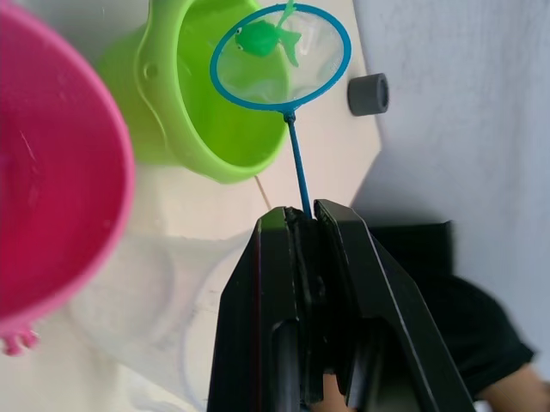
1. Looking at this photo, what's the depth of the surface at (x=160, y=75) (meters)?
0.161 meters.
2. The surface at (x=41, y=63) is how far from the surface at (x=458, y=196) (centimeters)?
85.0 centimeters.
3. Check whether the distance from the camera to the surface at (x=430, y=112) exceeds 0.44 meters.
Yes.
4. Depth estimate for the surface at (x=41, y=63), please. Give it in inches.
5.2 inches.
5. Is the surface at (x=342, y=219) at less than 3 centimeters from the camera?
No.
